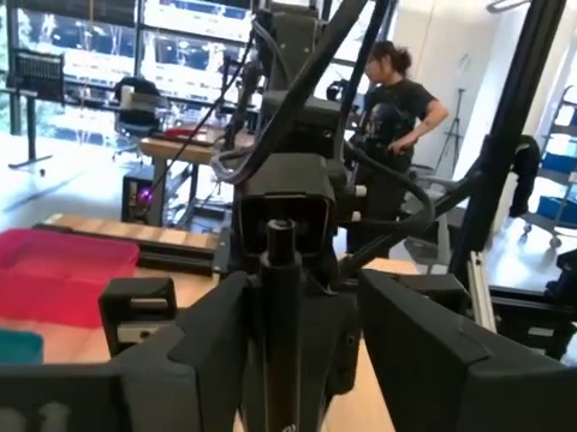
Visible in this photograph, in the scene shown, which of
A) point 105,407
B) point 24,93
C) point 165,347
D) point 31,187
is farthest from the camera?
point 24,93

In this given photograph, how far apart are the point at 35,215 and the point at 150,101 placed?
4.777 ft

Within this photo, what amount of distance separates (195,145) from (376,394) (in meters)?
1.609

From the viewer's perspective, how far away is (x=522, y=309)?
70.7 cm

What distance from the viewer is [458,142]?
4133mm

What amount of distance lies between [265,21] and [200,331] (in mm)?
398

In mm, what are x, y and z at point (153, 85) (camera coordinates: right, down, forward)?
(-1239, -1191, 3492)

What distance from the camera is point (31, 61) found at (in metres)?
3.205

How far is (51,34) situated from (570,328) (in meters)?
4.241

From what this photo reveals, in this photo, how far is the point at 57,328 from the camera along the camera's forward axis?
0.442 m

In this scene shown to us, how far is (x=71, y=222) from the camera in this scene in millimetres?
731

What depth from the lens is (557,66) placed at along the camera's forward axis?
11.747 feet

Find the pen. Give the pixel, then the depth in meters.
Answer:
(279, 299), 0.097 meters

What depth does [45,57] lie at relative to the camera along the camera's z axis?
321.1 cm

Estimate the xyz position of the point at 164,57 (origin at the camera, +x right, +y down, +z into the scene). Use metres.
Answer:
(-1.159, -1.478, 3.553)

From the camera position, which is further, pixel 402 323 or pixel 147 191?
pixel 147 191

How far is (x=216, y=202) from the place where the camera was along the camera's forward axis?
3026 mm

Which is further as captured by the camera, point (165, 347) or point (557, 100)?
point (557, 100)
